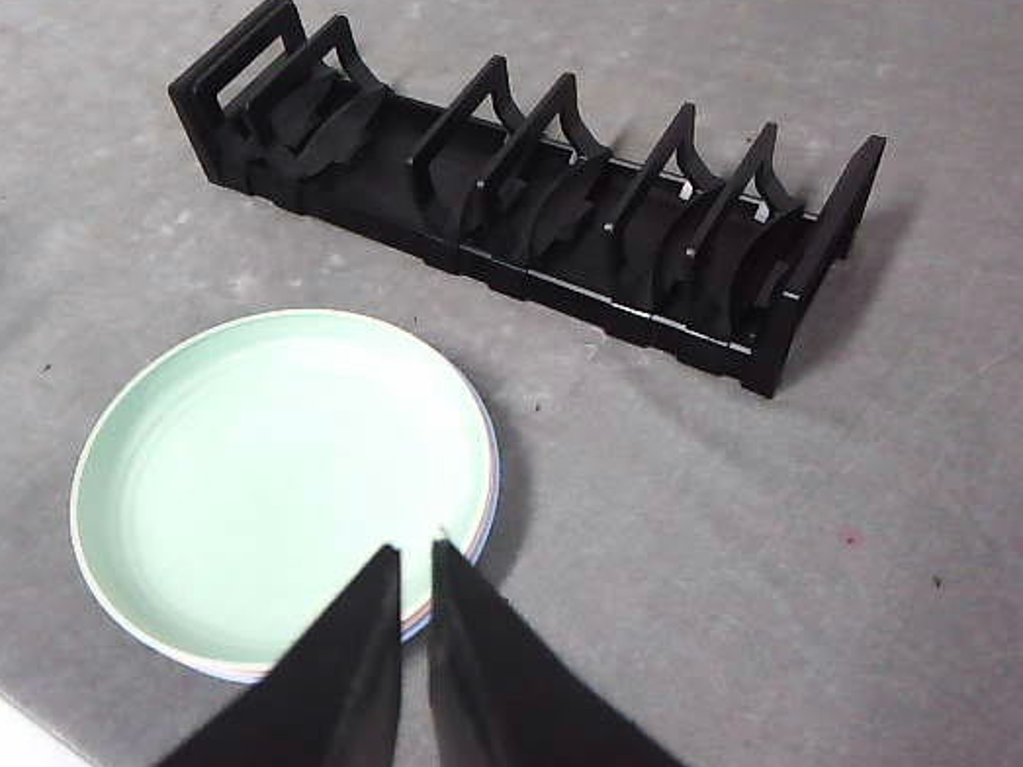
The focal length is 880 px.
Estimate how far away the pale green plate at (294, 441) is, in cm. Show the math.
Real size: about 21.2 cm
Edges: (74, 548), (491, 429)
Size in pixels = sqrt((491 - 74)^2 + (548 - 429)^2) = 434 px
Depth = focal length * real size / size in pixels = 880 * 21.2 / 434 = 43.0 cm
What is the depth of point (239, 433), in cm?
47.9
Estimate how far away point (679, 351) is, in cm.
47.1
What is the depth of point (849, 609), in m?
0.384
